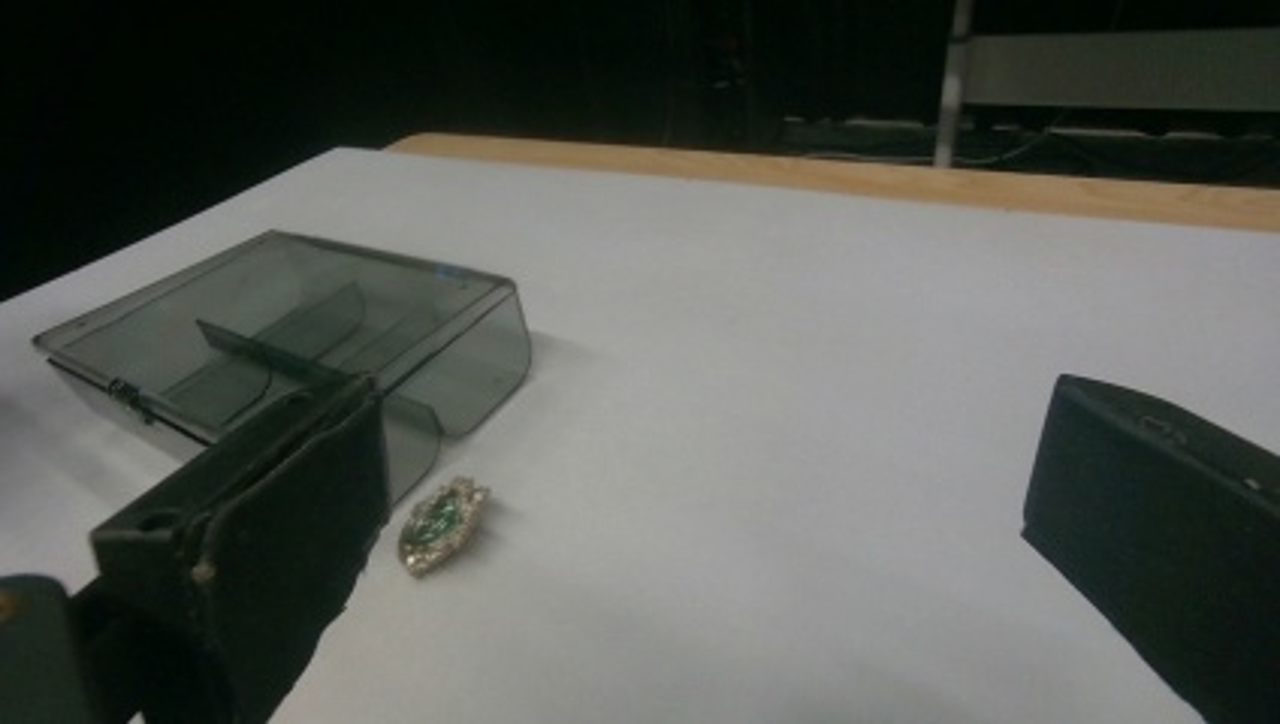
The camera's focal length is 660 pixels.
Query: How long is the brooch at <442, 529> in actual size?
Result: approx. 3.7 cm
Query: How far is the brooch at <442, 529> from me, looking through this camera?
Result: approx. 22.8 cm
